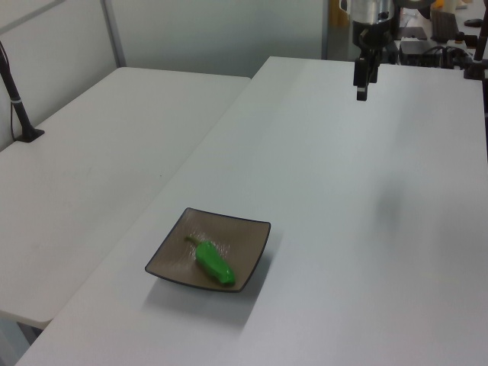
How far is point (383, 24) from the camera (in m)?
0.96
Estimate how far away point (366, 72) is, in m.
0.97
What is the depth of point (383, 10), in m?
0.92
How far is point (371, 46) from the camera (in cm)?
97.3
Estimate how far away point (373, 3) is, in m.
0.91
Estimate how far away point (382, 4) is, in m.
0.92
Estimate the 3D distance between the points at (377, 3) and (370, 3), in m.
0.01
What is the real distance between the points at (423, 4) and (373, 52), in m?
0.19
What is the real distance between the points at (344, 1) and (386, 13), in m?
0.11
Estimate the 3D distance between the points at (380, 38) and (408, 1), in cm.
15.1
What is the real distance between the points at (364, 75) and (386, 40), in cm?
8.8
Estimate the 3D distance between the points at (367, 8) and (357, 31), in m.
0.06
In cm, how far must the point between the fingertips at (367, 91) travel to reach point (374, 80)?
4.5
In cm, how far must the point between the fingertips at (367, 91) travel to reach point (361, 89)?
5.8
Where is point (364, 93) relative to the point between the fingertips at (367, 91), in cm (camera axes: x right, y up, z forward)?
-2.1, -1.6, -5.5
